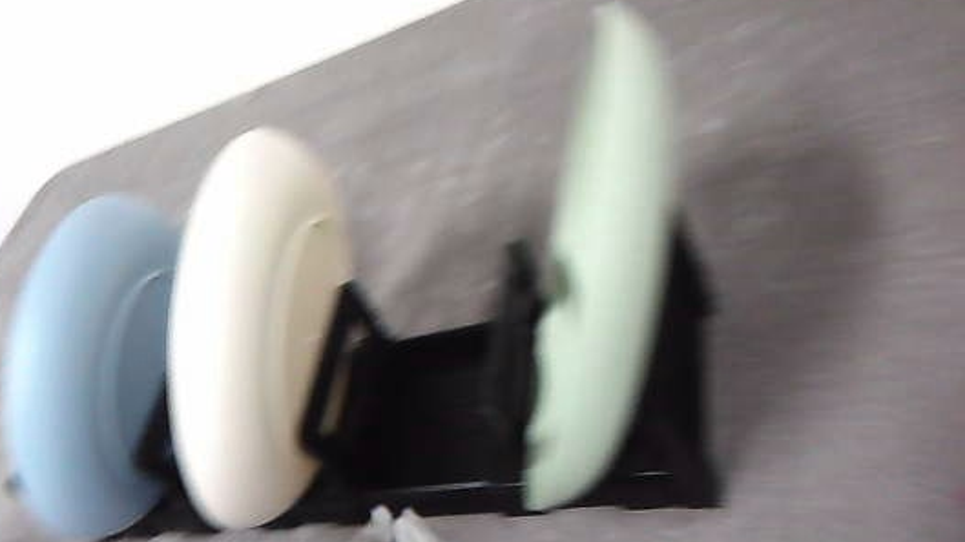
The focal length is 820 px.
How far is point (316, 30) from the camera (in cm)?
79.2
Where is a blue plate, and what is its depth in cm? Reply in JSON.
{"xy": [86, 340], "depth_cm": 41.1}
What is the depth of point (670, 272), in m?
0.338
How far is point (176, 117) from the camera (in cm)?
92.3
